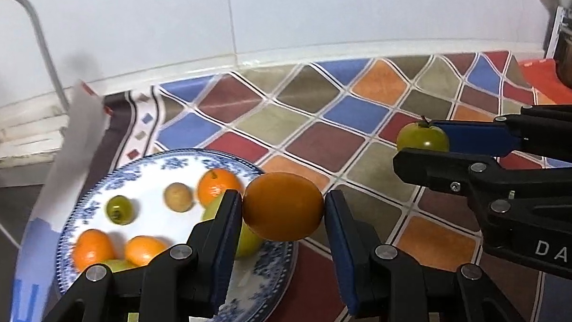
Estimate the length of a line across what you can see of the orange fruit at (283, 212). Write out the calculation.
Physical size ~ 2.8 cm
Opposite edges: (283, 172), (283, 240)
Size in pixels = 240 - 172 = 68 px
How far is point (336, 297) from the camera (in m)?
0.178
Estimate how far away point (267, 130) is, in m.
0.345
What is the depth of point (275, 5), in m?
0.363
